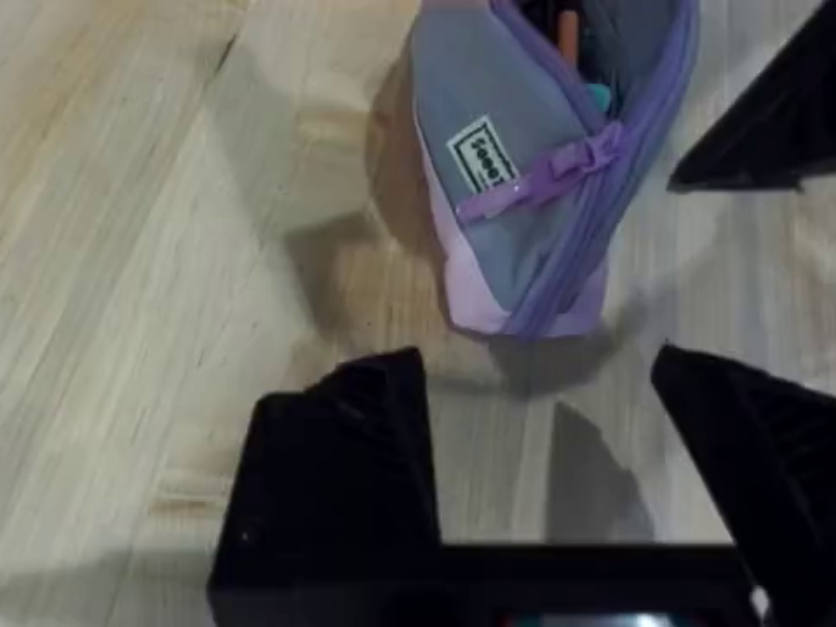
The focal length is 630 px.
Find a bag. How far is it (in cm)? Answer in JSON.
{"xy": [537, 159], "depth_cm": 23.9}
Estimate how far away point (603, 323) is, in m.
0.301
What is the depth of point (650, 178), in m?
0.344
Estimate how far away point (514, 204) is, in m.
0.247
